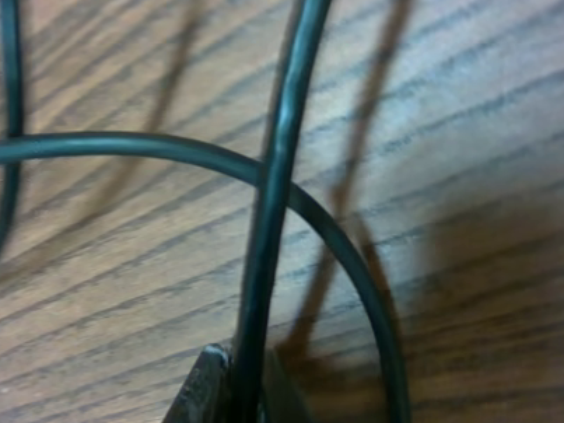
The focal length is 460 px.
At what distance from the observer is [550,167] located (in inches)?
3.41

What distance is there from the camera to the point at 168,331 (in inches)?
4.39

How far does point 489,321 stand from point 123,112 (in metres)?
0.10

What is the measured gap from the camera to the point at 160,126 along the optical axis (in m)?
0.11

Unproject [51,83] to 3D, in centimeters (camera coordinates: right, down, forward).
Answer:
(-6.5, -3.6, 12.3)

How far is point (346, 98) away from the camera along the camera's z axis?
0.10 meters

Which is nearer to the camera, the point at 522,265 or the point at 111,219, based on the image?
the point at 522,265

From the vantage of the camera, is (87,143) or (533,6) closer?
(533,6)

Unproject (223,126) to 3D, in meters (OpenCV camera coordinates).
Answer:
(-0.014, -0.020, 0.107)

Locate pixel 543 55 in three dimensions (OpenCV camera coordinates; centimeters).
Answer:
(4.9, -2.9, 8.7)

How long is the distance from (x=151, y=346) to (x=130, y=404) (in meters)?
0.02

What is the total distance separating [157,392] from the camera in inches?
4.43

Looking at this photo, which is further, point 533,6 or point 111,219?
point 111,219

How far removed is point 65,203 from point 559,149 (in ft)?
0.38

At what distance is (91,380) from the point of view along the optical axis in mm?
119

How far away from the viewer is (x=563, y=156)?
0.282 ft

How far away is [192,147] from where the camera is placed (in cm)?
10.6

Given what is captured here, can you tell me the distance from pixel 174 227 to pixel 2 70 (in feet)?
0.25

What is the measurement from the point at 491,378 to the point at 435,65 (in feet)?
0.20

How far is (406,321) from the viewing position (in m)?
0.09

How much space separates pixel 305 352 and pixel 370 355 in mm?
14
